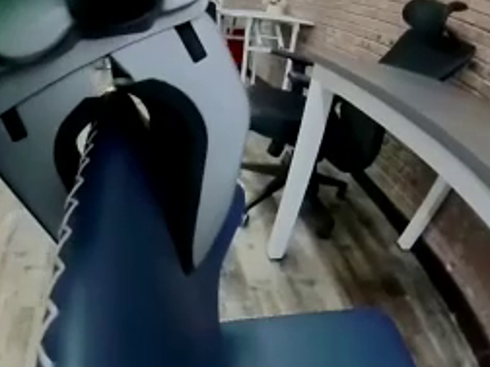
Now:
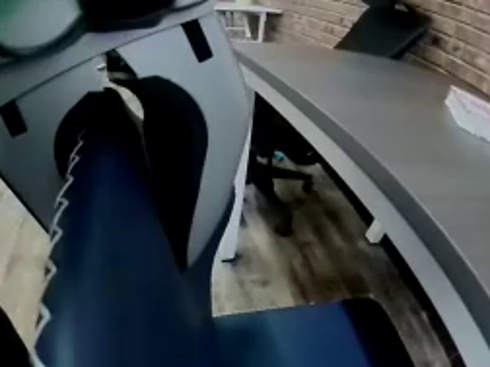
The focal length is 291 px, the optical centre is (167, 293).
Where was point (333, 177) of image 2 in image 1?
[365, 185]
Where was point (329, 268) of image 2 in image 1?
[368, 271]
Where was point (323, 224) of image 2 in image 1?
[358, 229]
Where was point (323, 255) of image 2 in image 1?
[362, 258]
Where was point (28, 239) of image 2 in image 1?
hidden
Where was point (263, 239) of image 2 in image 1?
[306, 241]
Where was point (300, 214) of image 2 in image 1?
[338, 219]
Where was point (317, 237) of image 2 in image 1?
[355, 242]
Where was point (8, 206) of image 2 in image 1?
hidden
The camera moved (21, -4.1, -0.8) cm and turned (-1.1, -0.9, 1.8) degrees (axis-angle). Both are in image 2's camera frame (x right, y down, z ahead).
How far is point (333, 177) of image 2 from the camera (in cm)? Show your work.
Match in image 1: (365, 185)
Lens distortion: too large to triangulate
Depth: about 138.3 cm
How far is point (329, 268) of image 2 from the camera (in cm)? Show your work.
Match in image 1: (368, 271)
Lens distortion: too large to triangulate
Depth: about 106.5 cm
